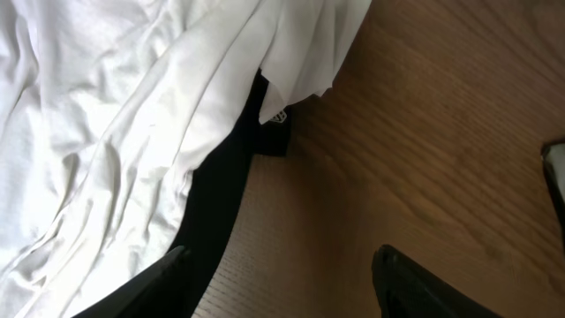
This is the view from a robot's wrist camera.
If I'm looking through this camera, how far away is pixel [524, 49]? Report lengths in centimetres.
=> about 29.3 centimetres
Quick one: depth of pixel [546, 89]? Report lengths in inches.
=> about 11.7 inches
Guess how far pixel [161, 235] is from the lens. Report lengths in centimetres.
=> about 22.8 centimetres
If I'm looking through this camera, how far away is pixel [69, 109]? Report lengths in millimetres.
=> about 193 millimetres
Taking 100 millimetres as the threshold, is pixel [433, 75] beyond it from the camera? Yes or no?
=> yes
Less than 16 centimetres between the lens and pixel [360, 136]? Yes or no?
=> no
